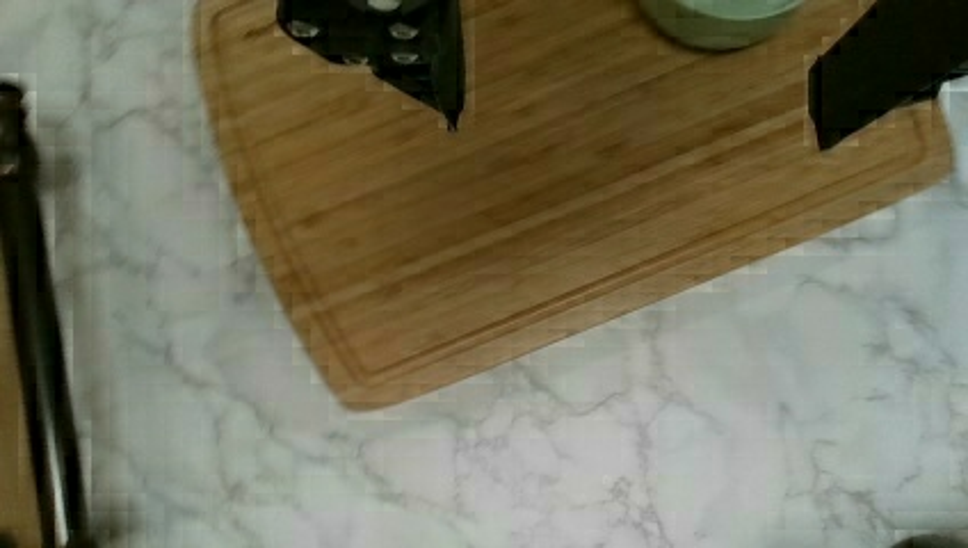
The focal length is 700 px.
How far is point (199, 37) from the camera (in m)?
0.461
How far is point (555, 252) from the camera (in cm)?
42.4
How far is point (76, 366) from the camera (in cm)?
45.0
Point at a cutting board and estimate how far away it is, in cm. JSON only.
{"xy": [631, 172], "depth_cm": 42.7}
